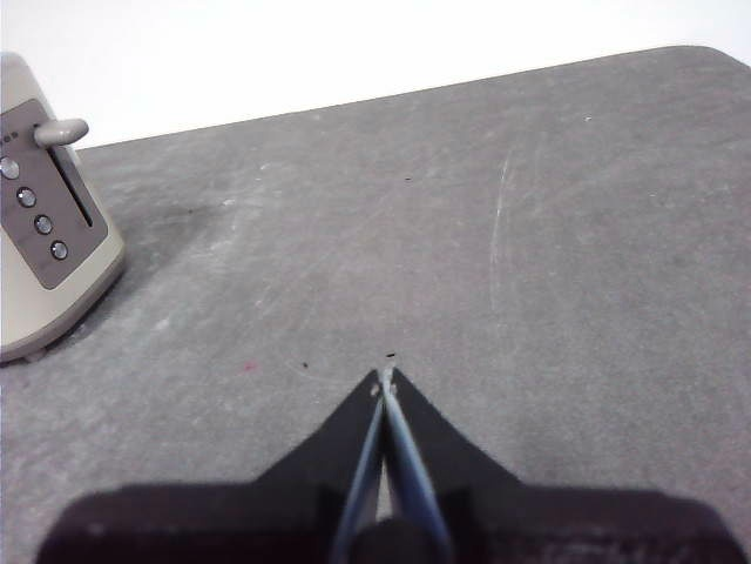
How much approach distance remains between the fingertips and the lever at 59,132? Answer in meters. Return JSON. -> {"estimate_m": 0.258}
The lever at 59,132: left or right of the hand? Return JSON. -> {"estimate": "left"}
